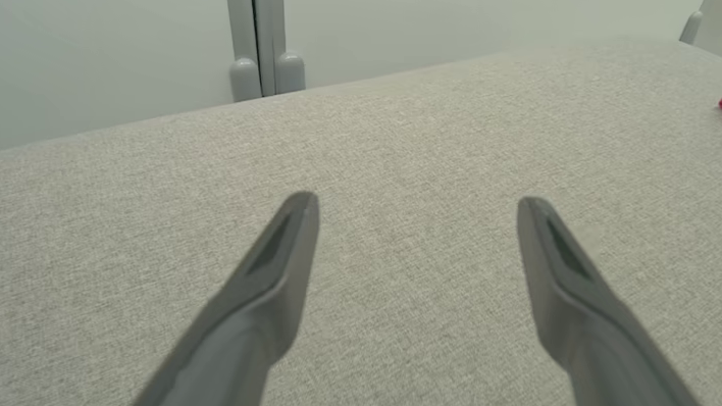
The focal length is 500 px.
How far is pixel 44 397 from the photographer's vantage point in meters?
0.194

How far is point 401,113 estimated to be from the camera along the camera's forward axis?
14.50 inches

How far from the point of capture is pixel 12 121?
0.627 metres

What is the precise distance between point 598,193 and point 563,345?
24.9cm

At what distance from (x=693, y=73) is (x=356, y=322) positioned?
45.8 centimetres

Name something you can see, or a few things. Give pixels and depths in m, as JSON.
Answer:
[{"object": "grey cushion", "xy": [404, 130], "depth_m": 0.349}]

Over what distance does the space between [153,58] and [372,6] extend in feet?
1.053

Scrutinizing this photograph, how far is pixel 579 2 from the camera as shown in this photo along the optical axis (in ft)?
2.979

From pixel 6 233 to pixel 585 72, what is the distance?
1.496 ft

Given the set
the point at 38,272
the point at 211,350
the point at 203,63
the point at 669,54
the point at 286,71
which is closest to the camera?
the point at 211,350

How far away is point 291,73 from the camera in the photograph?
75.4cm

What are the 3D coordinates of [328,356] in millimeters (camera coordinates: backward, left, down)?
(-209, 13, 63)

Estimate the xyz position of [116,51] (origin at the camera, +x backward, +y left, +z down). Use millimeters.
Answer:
(-632, 302, -190)

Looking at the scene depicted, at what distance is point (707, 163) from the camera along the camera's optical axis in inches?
13.15

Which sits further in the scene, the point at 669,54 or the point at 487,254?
the point at 669,54

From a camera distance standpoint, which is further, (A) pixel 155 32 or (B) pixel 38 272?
(A) pixel 155 32

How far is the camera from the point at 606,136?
1.155ft

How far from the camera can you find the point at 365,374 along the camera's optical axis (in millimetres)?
203
